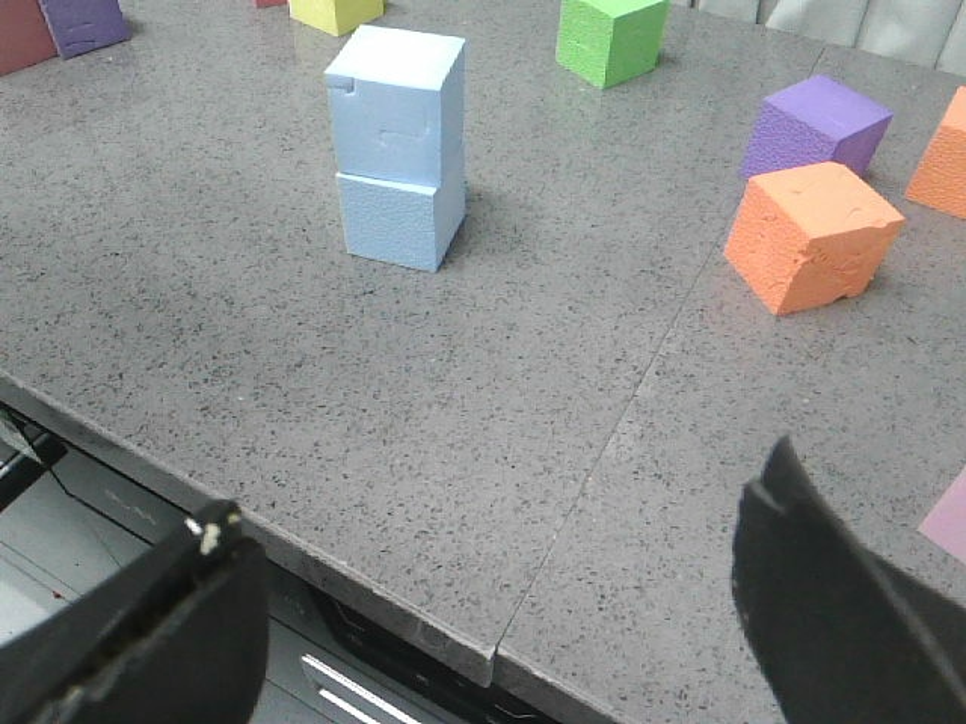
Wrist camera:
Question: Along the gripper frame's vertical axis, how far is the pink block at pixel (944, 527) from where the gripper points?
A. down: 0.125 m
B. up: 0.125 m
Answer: A. down: 0.125 m

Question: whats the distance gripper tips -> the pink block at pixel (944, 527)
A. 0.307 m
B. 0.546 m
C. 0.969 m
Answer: A. 0.307 m

